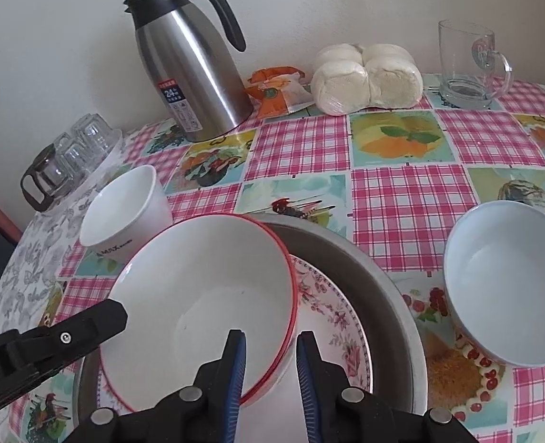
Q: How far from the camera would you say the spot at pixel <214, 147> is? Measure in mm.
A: 419
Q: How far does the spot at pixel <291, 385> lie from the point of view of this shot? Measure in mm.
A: 150
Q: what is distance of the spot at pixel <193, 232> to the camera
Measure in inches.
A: 6.2
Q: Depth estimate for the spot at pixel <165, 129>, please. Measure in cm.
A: 53.6
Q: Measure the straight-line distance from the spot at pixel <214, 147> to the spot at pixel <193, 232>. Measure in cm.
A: 28.9
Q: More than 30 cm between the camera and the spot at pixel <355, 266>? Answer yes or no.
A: No.
